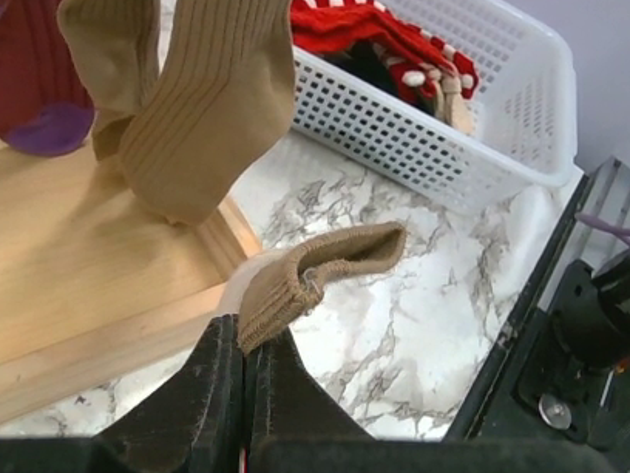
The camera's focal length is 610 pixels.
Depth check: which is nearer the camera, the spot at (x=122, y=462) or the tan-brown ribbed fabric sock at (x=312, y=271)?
the spot at (x=122, y=462)
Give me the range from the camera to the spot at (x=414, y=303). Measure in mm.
roughly 522 millimetres
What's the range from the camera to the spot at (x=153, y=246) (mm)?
roughly 446 millimetres
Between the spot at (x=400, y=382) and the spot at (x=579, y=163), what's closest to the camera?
the spot at (x=400, y=382)
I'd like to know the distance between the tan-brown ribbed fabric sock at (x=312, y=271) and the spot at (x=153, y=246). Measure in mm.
roughly 347 millimetres
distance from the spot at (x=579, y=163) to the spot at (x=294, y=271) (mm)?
roughly 761 millimetres
